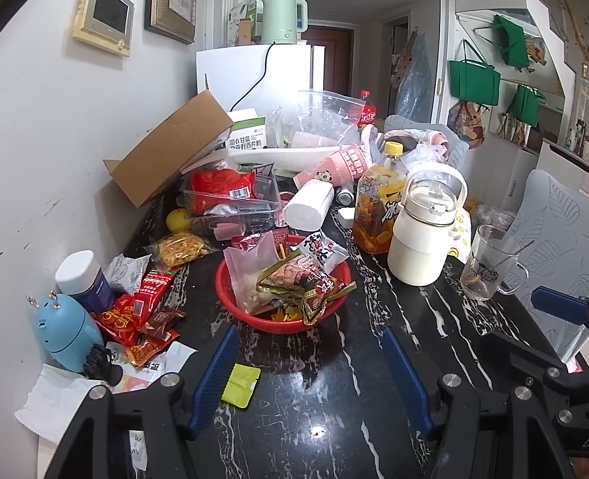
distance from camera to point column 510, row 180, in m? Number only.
1.508
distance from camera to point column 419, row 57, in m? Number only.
1.669
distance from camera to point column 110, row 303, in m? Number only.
0.332
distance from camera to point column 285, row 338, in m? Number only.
0.325
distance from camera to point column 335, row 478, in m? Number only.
0.174
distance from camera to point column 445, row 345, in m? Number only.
0.299
